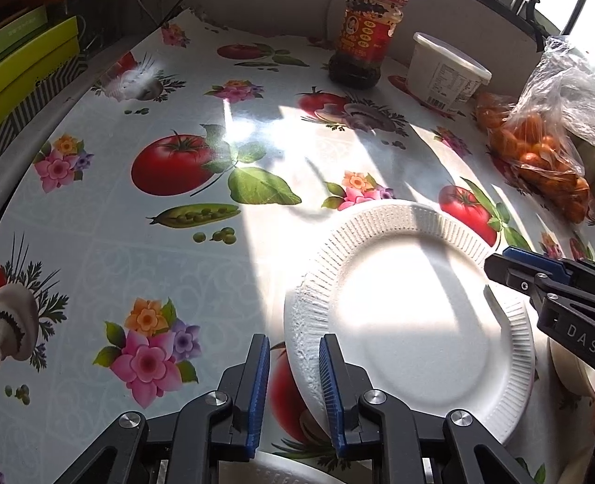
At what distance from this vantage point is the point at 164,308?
138mm

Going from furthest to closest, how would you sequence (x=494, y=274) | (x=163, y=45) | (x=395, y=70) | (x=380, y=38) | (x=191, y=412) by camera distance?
(x=395, y=70)
(x=163, y=45)
(x=380, y=38)
(x=494, y=274)
(x=191, y=412)

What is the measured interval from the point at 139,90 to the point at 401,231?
0.942 feet

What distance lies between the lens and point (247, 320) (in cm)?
14.3

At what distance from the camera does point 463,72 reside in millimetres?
265

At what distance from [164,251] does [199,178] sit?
0.200 ft

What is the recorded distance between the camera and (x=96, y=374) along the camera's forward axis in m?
0.11

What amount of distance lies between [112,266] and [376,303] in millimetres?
156

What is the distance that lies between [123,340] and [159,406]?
4.0cm

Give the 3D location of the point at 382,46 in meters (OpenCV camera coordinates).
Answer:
(0.098, -0.229, 0.264)

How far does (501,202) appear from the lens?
24.7 centimetres

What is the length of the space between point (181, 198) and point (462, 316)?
19.9cm

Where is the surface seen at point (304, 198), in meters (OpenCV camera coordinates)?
(0.005, -0.029, 0.193)

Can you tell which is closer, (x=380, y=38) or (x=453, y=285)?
(x=453, y=285)

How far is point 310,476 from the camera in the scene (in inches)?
3.39

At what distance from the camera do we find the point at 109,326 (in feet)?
0.41

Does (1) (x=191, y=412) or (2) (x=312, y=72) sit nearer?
(1) (x=191, y=412)

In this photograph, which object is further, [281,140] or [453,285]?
[281,140]

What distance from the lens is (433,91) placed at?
0.31 m

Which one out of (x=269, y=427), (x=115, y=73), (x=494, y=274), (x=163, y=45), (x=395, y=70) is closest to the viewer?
(x=269, y=427)

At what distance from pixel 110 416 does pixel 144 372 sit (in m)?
0.03

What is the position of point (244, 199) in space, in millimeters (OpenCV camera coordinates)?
(-35, -28, 185)

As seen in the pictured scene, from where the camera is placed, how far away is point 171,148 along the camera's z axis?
0.660ft
